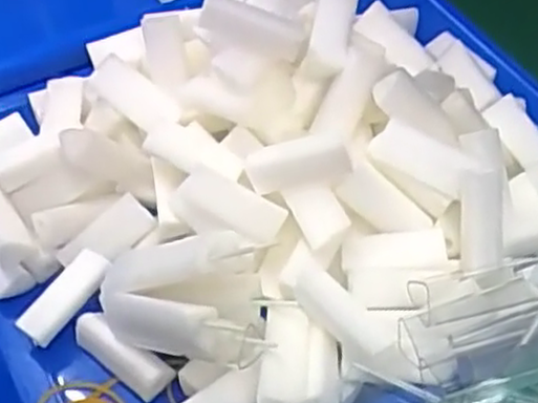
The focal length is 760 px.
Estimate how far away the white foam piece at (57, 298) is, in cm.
33.9
